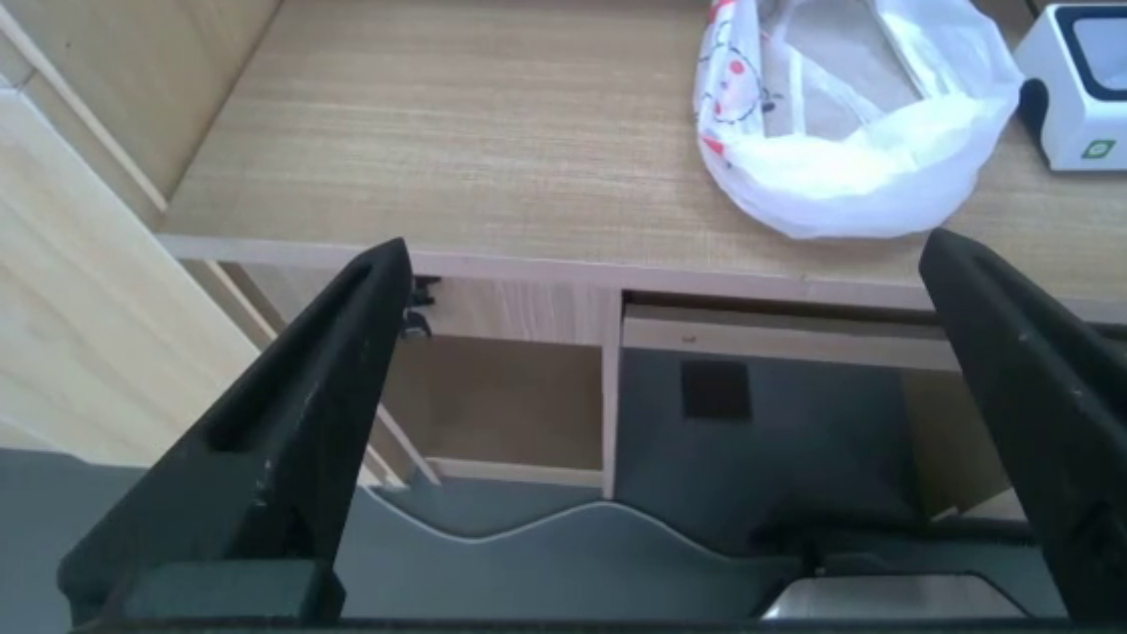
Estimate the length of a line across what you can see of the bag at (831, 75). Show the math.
Real size ≈ 24.1 cm
Opposite edges: (698, 75), (1021, 75)
Size in the image = 1021 - 698 = 323 px
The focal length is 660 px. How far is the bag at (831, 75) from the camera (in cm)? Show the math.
Depth = focal length × real size / size in the image = 660 × 24.1 / 323 = 49.2 cm
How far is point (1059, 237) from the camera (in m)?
0.451
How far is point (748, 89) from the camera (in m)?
0.479
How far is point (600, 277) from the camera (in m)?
0.442
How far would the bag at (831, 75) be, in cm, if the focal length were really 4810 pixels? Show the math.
Depth = focal length × real size / size in the image = 4810 × 24.1 / 323 = 358.9 cm
